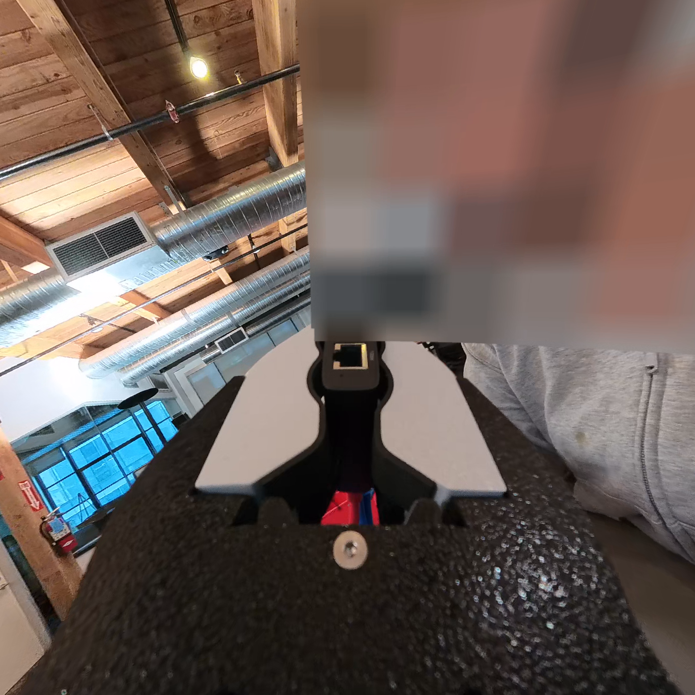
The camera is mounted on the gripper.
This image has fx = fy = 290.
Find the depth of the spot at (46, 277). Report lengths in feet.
7.3 ft
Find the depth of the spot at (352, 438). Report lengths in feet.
0.3 ft
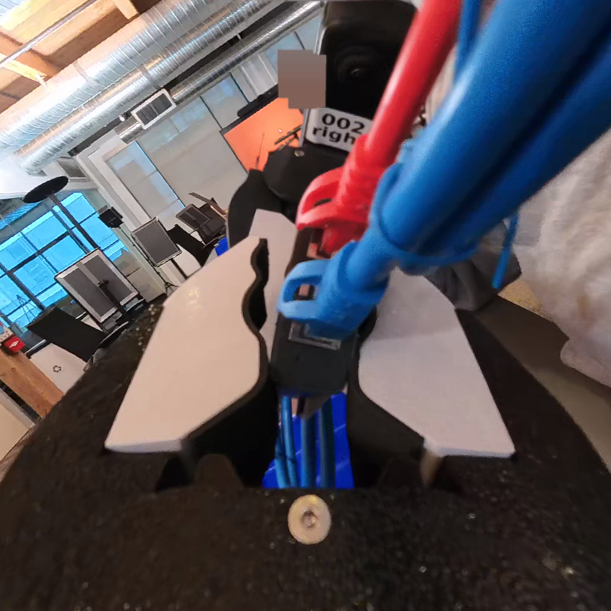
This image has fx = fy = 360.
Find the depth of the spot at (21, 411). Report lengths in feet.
14.8 ft
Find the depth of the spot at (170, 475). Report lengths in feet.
0.2 ft
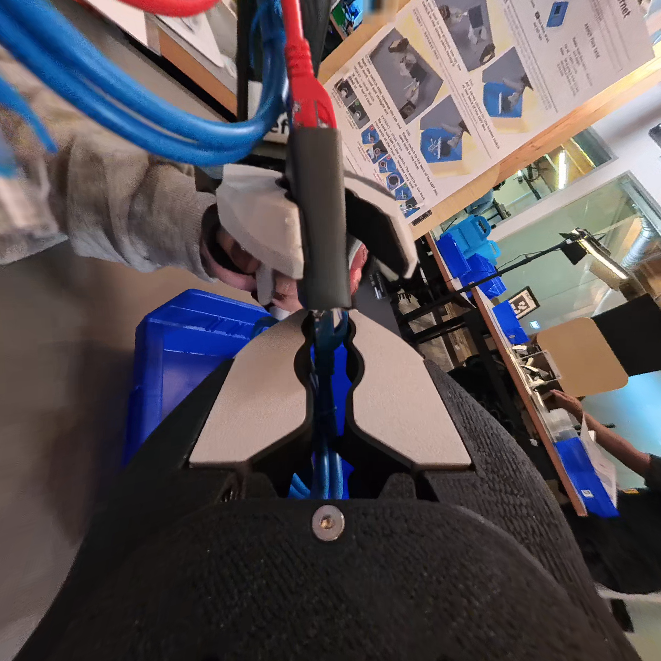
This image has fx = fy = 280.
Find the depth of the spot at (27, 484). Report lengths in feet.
0.6 ft
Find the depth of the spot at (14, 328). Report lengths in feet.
0.7 ft
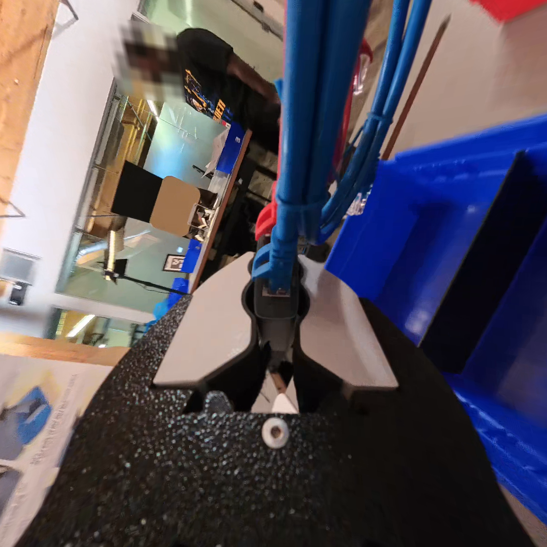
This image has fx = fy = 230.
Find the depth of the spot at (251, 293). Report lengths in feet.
0.3 ft
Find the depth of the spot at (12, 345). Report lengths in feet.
7.0 ft
